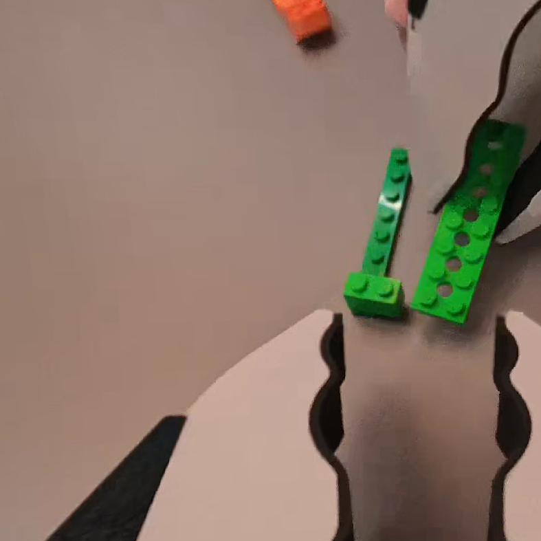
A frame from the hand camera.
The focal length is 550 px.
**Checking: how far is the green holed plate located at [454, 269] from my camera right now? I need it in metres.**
0.154 metres from the camera.

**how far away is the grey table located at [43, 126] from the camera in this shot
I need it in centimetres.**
Its depth is about 26.4 centimetres.

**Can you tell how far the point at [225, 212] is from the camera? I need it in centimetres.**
About 21.0 centimetres from the camera.

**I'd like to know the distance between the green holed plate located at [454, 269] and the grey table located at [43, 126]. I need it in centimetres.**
Roughly 18.3 centimetres in a straight line.

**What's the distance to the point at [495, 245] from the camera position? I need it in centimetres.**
Around 16.7 centimetres.

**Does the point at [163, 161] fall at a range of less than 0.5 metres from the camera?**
yes

